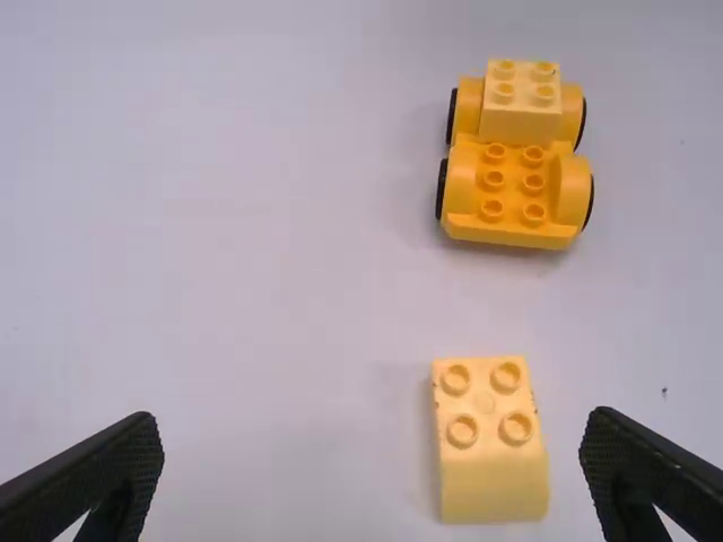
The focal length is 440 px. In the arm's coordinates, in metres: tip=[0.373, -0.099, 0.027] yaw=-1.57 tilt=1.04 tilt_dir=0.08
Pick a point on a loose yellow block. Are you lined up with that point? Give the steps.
Loose yellow block: at (494, 491)
Going straight down, the gripper lands at: (399, 479)
Gap right in the picture ≈ 0.029 m
Gap up in the picture ≈ -0.005 m
Picture right, in the arm's axes = (cos(yaw), sin(yaw)) = (cos(-1.57), sin(-1.57)) = (0.001, -1.000)
Picture up, in the arm's axes = (-sin(yaw), cos(yaw)) = (1.000, 0.001)
Move = gap right * picture right + gap up * picture up = 0.029 * (0.001, -1.000) + (-0.005) * (1.000, 0.001) = (-0.005, -0.029) m
New position = tip + move = (0.373, -0.099) + (-0.005, -0.029) = (0.368, -0.128) m
Distance to move = sqrt((-0.005)^2 + (-0.029)^2) = 0.029 m
Lined up (within 0.02 m)? 0.029 >= 0.02, so no
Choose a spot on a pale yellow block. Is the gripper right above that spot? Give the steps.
Pale yellow block: at (520, 123)
Going straight down, the gripper lands at: (399, 479)
Gap right in the picture ≈ 0.059 m
Gap up in the picture ≈ 0.132 m
Picture right, in the arm's axes = (cos(yaw), sin(yaw)) = (cos(-1.57), sin(-1.57)) = (0.001, -1.000)
Picture up, in the arm's axes = (-sin(yaw), cos(yaw)) = (1.000, 0.001)
Move = gap right * picture right + gap up * picture up = 0.059 * (0.001, -1.000) + 0.132 * (1.000, 0.001) = (0.132, -0.059) m
New position = tip + move = (0.373, -0.099) + (0.132, -0.059) = (0.505, -0.158) m
Distance to move = sqrt(0.132^2 + (-0.059)^2) = 0.145 m
Lined up (within 0.02 m)? 0.145 >= 0.02, so no
